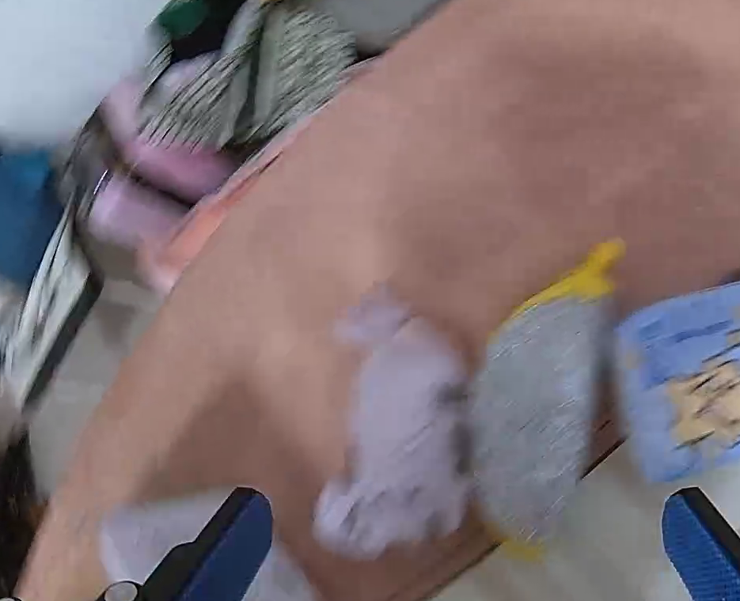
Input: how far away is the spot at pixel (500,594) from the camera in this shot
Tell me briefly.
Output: 7.4 in or so.
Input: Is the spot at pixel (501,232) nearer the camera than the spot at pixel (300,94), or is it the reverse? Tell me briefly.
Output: Looks like the spot at pixel (501,232).
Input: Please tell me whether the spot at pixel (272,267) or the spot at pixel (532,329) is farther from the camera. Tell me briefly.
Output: The spot at pixel (272,267) sits farther back.
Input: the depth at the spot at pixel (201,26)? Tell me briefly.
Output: Somewhere near 29.1 in.
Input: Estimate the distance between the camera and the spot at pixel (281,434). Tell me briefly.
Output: Roughly 9.7 in.
